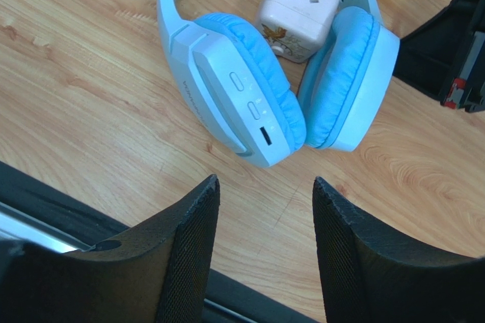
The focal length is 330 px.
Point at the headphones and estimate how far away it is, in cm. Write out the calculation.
Position in the image: (263, 120)
Opposite edges: (167, 61), (395, 61)
Span in the image = 395 - 167 = 228 px
Physical span ≈ 14.4 cm
Depth = focal length * physical span / span in the image = 330 * 14.4 / 228 = 20.8 cm
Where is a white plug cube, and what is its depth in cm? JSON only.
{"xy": [297, 10], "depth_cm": 23.2}
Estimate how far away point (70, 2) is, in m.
0.264
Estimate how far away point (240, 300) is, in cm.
28.8
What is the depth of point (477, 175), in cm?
36.4
